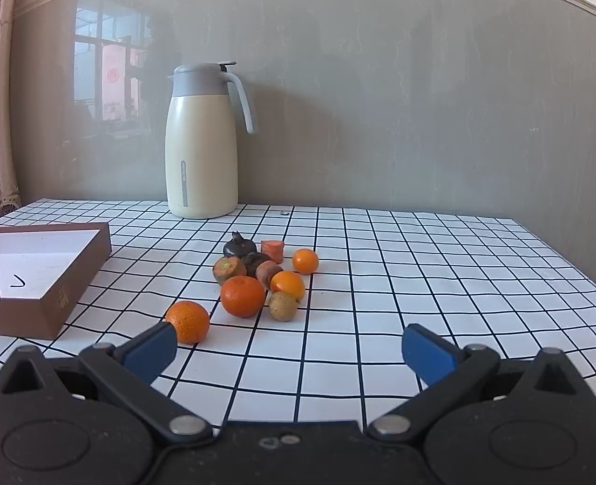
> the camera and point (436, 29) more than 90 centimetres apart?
no
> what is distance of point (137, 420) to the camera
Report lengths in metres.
0.054
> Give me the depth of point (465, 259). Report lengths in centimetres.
47.4
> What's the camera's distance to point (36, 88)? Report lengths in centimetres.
65.7
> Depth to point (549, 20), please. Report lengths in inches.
19.8
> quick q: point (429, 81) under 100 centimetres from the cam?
yes
